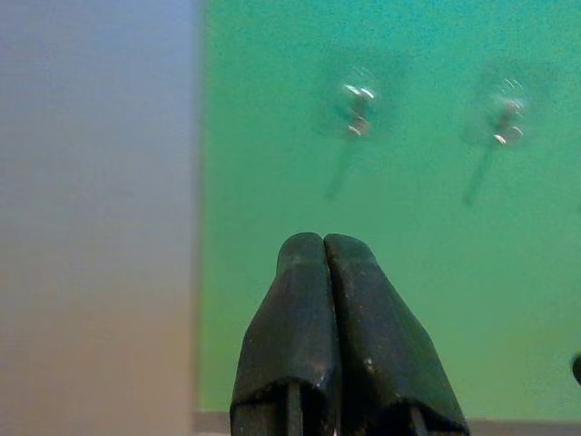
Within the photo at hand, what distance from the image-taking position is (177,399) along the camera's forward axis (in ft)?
1.194

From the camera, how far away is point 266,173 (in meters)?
0.261

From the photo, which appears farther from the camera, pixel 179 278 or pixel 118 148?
pixel 179 278

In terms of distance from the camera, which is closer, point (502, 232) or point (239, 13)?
point (239, 13)

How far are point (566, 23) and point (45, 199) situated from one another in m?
0.373

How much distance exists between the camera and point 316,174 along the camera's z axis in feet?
0.870

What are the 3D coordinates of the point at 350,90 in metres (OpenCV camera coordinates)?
(0.038, -0.085, 0.242)

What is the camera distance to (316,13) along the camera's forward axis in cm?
22.2

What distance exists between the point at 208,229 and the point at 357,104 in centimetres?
14.0

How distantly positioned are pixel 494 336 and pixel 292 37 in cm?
32.4

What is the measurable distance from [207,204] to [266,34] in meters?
0.120

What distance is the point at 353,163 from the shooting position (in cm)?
26.4

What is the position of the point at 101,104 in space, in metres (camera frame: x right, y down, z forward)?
(-0.125, -0.074, 0.235)

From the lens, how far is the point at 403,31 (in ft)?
0.756

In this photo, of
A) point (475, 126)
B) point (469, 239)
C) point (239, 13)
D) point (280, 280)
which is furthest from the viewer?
point (469, 239)

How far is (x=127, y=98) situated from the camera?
23.5 centimetres

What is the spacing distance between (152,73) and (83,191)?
0.326 ft

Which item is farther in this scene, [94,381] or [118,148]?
[94,381]

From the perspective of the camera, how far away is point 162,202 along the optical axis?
269mm

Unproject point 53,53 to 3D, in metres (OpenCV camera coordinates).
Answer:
(-0.145, -0.100, 0.219)

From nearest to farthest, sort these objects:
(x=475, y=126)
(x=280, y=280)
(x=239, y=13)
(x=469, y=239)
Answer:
1. (x=280, y=280)
2. (x=239, y=13)
3. (x=475, y=126)
4. (x=469, y=239)

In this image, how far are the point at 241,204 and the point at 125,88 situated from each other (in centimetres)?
10.7

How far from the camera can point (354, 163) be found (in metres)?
0.264
